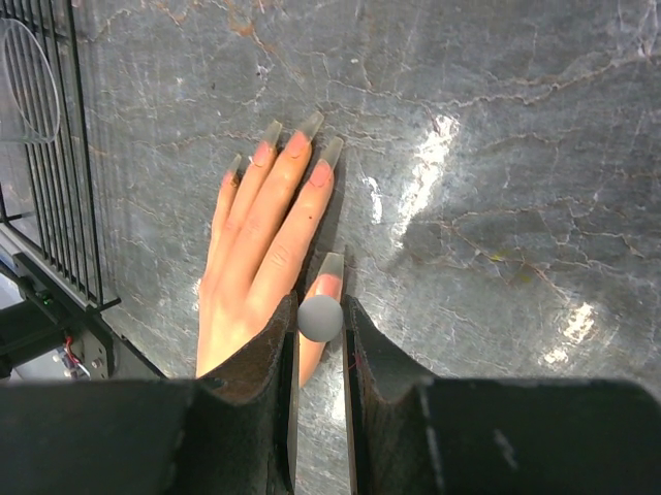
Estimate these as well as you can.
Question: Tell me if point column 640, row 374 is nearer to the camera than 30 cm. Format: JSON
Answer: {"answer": true}

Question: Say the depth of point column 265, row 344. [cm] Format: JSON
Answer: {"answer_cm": 9.8}

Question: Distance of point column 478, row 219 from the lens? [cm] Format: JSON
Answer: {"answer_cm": 15.2}

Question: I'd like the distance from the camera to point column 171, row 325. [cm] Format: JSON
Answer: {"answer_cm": 32.3}

